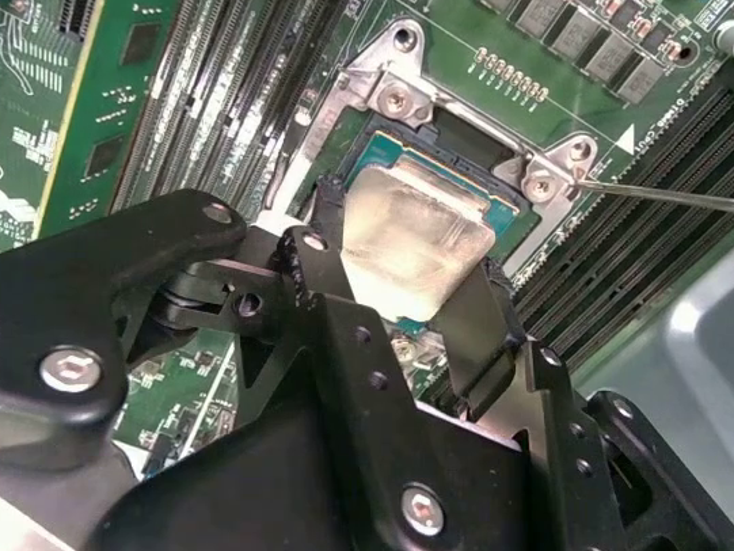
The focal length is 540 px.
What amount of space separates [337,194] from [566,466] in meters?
0.09

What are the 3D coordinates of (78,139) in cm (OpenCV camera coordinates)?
(-6.2, -2.9, 11.5)

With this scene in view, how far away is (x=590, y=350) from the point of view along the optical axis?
7.29 inches

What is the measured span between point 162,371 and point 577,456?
154mm

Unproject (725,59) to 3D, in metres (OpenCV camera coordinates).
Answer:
(0.088, -0.053, 0.131)

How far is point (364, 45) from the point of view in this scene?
0.13m

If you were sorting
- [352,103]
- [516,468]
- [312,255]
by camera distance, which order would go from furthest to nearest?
[352,103], [312,255], [516,468]

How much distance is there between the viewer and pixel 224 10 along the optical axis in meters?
0.12

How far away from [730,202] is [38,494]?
0.12 meters

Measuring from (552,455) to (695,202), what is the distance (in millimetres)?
65

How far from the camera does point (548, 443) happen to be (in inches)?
3.46

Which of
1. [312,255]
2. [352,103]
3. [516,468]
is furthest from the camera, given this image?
[352,103]

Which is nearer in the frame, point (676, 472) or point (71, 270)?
point (71, 270)

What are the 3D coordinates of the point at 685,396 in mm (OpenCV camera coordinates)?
(95, 36, 159)

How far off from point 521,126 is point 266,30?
6.9 centimetres

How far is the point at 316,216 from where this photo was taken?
0.13 meters

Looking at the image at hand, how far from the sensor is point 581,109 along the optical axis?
0.14 meters

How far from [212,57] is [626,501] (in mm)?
133

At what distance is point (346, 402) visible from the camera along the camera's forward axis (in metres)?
0.07

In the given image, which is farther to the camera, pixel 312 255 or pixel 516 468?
pixel 312 255

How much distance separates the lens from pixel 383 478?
6.3 centimetres

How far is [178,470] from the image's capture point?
0.06 meters

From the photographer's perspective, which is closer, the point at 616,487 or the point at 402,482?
the point at 402,482
